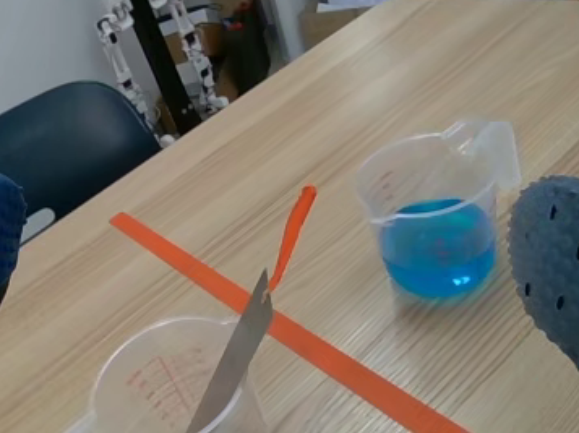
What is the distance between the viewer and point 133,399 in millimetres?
380

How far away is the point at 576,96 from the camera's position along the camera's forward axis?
2.020ft

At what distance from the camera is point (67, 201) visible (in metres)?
0.81

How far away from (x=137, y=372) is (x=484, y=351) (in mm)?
217

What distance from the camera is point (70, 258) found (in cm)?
61.9

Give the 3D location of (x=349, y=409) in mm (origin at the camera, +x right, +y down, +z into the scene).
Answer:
(36, 120, 406)

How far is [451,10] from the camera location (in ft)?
2.75

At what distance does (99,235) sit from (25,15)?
4.521 feet

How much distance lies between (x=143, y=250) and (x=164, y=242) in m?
0.02

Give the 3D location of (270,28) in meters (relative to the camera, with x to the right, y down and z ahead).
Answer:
(-0.086, -0.783, 2.654)

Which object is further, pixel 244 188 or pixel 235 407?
pixel 244 188

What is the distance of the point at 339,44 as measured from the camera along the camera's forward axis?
854 millimetres

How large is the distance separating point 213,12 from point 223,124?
1.81m

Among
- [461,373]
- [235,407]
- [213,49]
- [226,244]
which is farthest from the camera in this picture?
[213,49]

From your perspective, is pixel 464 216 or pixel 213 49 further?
pixel 213 49

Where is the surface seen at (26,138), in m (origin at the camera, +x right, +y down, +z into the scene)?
(-0.339, -0.101, 0.787)

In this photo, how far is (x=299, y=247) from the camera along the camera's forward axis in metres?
0.54

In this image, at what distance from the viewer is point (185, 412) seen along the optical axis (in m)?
0.41

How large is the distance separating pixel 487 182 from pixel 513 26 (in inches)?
14.48

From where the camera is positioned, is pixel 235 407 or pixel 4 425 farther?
pixel 4 425

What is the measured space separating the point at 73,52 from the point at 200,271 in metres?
1.61

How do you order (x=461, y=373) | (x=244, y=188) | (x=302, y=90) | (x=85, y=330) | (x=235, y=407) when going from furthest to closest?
(x=302, y=90) > (x=244, y=188) > (x=85, y=330) > (x=461, y=373) > (x=235, y=407)

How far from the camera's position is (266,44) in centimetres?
259.4
